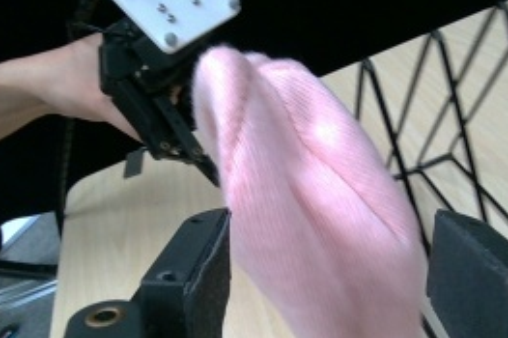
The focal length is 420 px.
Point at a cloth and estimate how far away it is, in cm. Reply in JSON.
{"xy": [325, 238], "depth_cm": 15.4}
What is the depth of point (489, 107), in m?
0.397
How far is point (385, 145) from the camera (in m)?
0.397
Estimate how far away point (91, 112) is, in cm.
33.5
